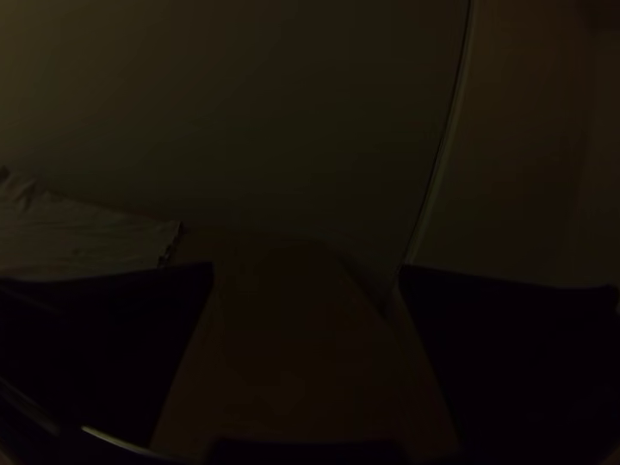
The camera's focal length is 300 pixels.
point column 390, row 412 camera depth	22.6 centimetres.
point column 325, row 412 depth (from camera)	21.7 centimetres.
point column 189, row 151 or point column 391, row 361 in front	Point column 391, row 361.
